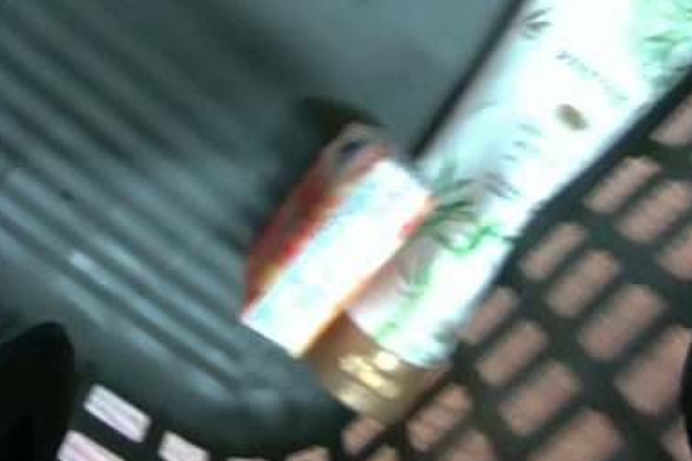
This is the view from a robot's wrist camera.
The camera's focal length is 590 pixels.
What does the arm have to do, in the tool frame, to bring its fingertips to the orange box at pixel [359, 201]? 2 mm to the left, 25 mm down and 90 mm forward
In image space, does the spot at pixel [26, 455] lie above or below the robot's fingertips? below
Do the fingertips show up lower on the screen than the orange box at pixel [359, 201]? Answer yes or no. yes
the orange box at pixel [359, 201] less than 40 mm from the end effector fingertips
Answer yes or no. no
